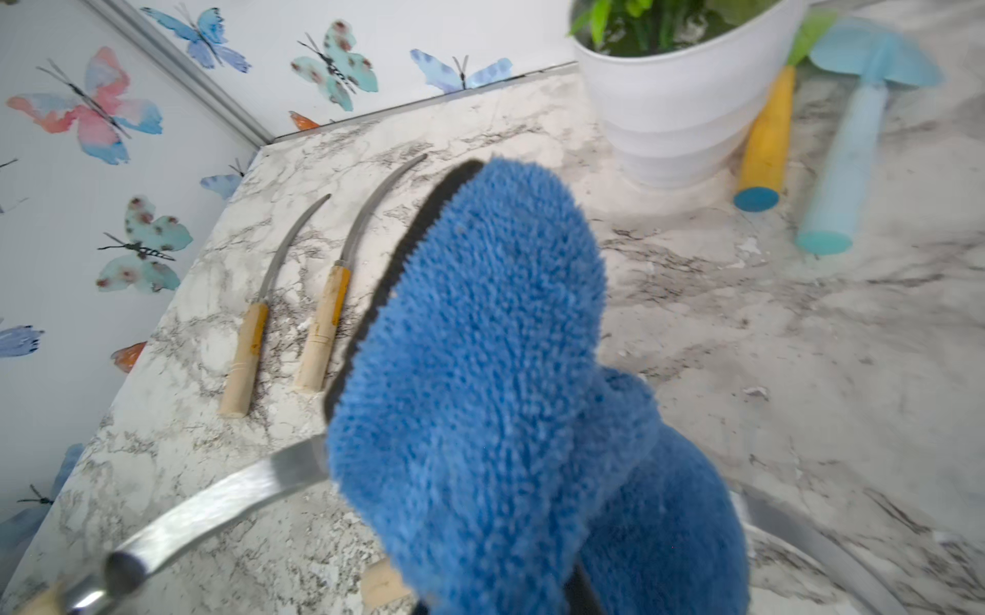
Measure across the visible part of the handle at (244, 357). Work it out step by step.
Physical span ≈ 12.5 cm
Edge pixels: (232, 417), (255, 303)
Apparent span = sqrt((255 - 232)^2 + (417 - 303)^2) = 116 px
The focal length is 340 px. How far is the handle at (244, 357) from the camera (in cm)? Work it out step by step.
Depth = focal length * physical span / apparent span = 340 * 12.5 / 116 = 36.6 cm
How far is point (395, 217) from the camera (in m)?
0.399
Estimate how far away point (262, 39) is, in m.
0.500
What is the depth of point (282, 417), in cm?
34.6
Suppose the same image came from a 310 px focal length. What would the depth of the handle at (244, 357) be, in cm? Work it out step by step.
Depth = focal length * physical span / apparent span = 310 * 12.5 / 116 = 33.4 cm
